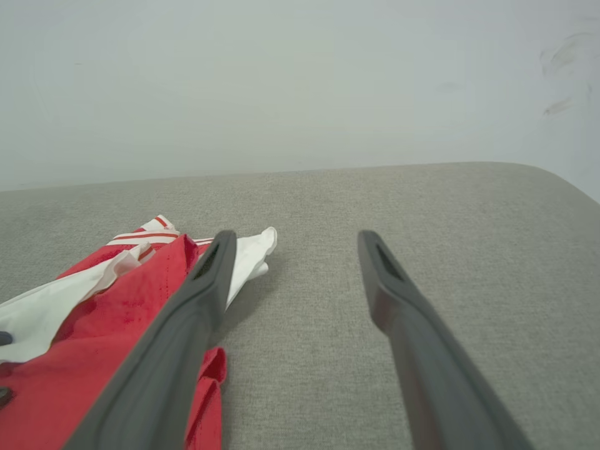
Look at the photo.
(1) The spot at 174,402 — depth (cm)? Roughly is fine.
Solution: 6 cm
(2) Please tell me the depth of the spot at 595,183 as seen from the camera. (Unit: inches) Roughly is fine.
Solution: 25 in
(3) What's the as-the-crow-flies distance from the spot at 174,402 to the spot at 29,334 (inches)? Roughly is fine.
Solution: 8 in
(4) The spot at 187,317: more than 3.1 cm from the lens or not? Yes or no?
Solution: yes
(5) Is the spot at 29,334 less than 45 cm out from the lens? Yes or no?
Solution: yes
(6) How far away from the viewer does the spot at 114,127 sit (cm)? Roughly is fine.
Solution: 58 cm
